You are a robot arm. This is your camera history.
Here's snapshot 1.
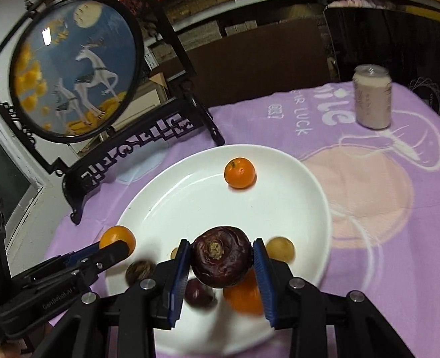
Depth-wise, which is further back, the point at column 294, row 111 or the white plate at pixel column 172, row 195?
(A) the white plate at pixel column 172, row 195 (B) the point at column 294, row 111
B
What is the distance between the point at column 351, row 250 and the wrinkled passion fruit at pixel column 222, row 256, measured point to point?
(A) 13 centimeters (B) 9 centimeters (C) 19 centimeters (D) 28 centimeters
A
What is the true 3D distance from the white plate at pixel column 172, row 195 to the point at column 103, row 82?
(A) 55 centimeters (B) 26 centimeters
B
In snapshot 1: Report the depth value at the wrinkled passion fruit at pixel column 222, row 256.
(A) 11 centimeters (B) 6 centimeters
A
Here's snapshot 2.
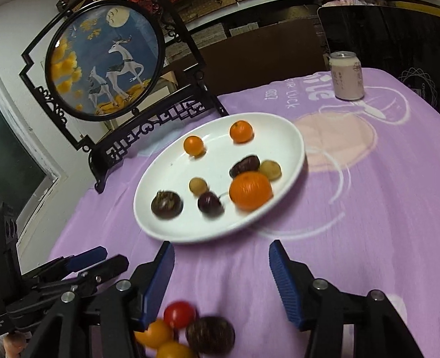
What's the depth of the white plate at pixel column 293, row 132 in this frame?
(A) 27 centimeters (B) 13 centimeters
A
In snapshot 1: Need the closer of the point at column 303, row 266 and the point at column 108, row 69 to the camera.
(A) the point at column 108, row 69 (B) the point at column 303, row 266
B
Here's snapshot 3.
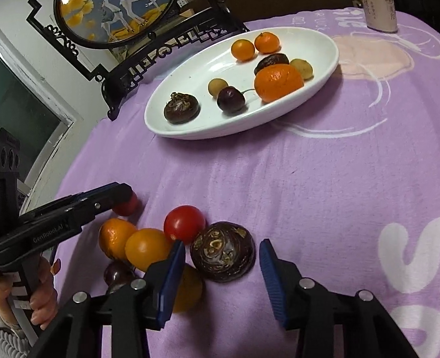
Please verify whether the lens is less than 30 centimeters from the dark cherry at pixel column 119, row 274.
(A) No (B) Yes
B
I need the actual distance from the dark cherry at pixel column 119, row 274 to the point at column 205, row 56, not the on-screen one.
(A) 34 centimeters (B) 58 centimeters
A
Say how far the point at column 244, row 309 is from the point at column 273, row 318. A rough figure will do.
2 centimeters
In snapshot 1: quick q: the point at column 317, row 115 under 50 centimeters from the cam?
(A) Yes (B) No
A
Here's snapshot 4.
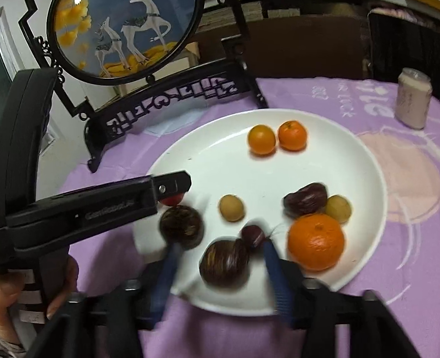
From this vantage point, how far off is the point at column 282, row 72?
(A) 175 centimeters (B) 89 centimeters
B
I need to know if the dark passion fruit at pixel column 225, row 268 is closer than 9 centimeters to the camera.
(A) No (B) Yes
A
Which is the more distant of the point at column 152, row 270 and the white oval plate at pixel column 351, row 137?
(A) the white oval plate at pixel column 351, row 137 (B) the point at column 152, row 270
A
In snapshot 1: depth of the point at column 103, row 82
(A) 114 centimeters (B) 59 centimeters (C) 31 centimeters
C
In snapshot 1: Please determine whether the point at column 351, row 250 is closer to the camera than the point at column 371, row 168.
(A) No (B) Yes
B
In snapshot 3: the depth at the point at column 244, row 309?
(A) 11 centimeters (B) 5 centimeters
A
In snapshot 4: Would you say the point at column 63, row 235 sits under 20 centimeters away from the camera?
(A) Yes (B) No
A
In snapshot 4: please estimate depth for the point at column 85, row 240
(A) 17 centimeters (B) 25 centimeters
B
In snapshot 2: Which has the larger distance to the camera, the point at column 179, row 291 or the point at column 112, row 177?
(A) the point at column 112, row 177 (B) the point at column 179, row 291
A
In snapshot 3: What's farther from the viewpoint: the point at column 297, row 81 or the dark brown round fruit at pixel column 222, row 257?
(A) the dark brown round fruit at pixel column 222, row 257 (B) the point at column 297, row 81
B
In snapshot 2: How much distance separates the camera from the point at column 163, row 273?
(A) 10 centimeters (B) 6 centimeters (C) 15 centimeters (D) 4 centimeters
A
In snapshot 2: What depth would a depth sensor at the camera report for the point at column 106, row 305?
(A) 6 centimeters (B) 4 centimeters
A
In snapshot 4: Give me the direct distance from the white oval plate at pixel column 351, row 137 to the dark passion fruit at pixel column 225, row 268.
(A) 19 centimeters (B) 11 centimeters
A
